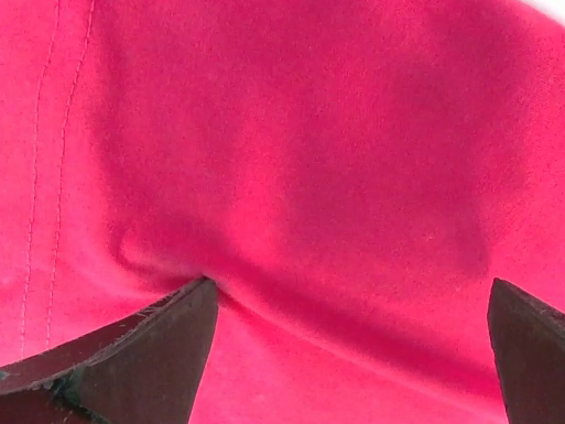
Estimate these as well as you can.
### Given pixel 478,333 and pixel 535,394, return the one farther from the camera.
pixel 478,333

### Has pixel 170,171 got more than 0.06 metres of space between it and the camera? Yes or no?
yes

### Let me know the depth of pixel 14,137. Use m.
~0.136 metres

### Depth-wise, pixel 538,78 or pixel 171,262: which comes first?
pixel 538,78

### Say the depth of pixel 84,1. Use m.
~0.119 metres

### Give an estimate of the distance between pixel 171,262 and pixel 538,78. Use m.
~0.117 metres

